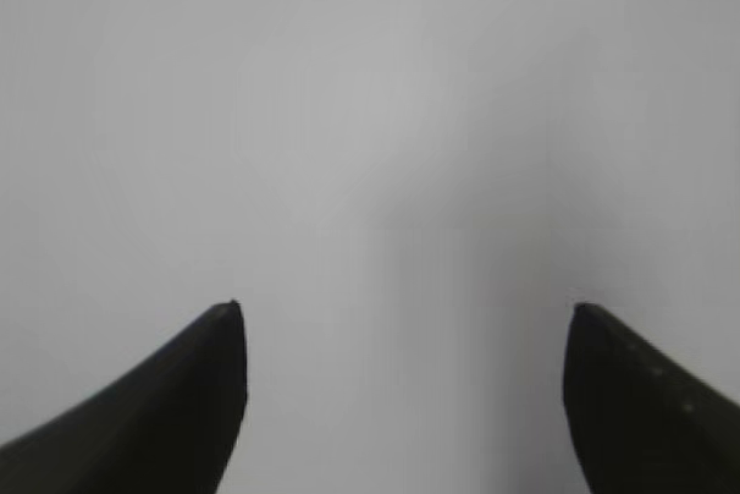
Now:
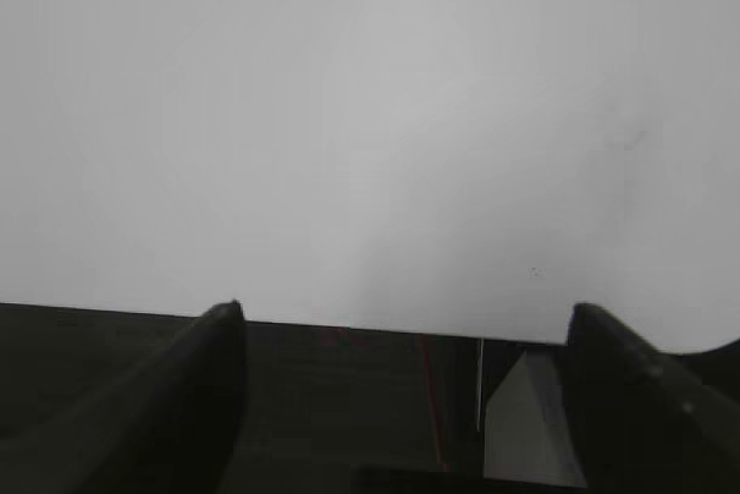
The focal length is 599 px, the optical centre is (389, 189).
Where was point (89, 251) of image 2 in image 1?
out of view
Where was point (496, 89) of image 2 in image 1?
[458, 455]
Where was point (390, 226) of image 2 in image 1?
out of view
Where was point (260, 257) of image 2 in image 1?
out of view
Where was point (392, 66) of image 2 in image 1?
[377, 443]
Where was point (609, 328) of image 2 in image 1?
on the gripper
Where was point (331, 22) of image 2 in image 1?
[328, 414]
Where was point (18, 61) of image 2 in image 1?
hidden
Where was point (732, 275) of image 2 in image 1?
out of view
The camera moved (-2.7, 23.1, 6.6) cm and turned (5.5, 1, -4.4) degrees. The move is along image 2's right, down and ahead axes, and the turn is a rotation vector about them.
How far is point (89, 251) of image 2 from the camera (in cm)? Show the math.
Match in image 1: out of view, so can't triangulate
Depth ≈ 27.4 cm
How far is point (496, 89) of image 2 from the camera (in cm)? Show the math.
Match in image 1: (458, 455)
Lens distortion: small
Corrected for the turn = (458, 455) rotated by (-5.5, -1, 4.4) degrees = (427, 531)
Parallax in y = 531 − 89 = 442 px
Pixels from centre = 531 − 189 = 342 px
Depth = (focal length × move down − pixels from centre × move ahead) / parallax = (599 × 23.1 − 342 × 6.6) / 442 = (13836.9 − 2257.2) / 442 = 11579.7 / 442 = 26.2 cm
